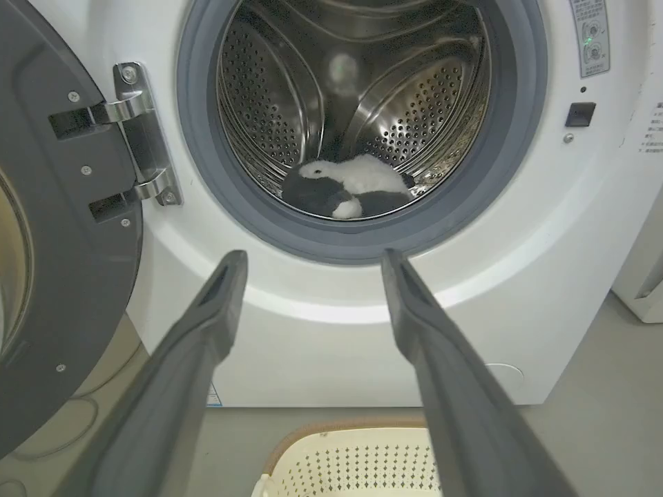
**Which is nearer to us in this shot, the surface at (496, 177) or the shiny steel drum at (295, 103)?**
the surface at (496, 177)

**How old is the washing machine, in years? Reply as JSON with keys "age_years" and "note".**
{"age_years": null, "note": "can't tell the machine's age from a photo"}

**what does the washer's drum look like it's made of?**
It looks like perforated stainless steel.

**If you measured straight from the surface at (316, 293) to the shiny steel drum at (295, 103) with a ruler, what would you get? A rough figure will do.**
around 41 centimetres

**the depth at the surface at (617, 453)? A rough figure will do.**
around 52 centimetres

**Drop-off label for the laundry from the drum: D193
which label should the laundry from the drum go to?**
Label D193.

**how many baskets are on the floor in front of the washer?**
Just one.

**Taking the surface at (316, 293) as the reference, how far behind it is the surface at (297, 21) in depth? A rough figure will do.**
around 13 centimetres

